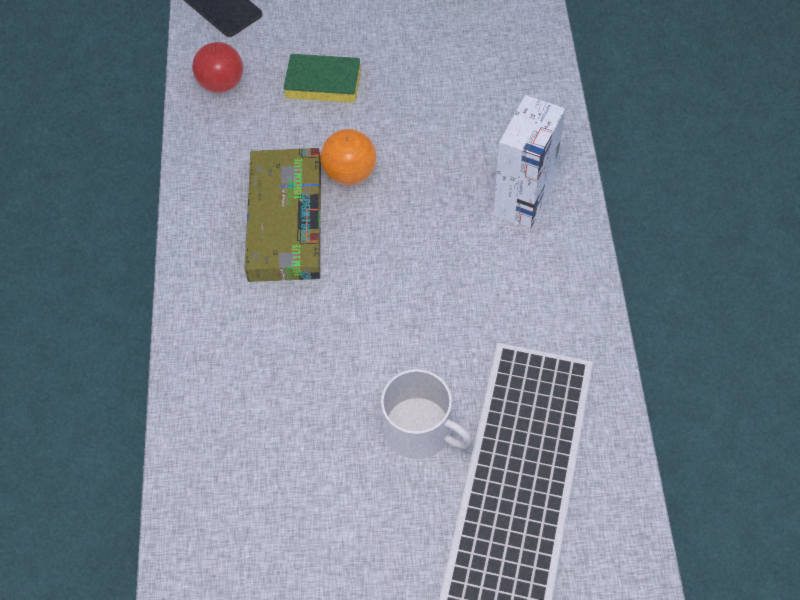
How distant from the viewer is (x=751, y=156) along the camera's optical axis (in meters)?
2.651

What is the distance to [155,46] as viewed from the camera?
9.476 feet

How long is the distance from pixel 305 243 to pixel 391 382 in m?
0.275

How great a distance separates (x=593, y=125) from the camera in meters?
2.713

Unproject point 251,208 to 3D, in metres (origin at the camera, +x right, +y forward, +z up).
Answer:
(-0.213, 1.567, 0.131)

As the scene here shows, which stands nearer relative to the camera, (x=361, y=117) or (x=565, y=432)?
(x=565, y=432)

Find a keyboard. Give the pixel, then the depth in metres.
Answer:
(519, 478), 1.369 metres

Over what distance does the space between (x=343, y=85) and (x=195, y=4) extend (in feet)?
1.056

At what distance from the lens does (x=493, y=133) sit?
1.669 metres

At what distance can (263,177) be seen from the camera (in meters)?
1.595

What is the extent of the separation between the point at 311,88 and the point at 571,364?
1.973ft

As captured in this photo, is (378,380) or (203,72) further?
(203,72)

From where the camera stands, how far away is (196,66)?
167.7 cm

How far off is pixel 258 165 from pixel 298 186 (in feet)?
0.238

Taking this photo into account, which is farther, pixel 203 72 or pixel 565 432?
pixel 203 72

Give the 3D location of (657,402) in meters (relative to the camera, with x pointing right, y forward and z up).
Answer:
(0.547, 2.324, -0.218)

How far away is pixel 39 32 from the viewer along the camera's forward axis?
9.599 ft

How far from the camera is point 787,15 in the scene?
2.885m
